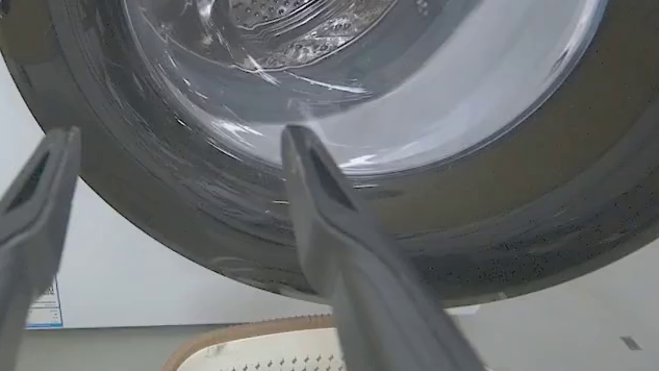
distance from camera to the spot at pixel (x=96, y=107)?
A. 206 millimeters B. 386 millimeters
B

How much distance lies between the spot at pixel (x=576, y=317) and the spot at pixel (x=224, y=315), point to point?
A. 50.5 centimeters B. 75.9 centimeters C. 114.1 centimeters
A

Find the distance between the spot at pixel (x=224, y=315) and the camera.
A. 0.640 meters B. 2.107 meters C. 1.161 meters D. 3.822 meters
A

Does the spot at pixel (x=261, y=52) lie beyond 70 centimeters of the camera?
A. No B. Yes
A

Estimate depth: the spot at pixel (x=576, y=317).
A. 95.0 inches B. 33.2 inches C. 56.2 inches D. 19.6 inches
B

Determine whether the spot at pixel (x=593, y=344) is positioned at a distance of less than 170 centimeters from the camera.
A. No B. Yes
B

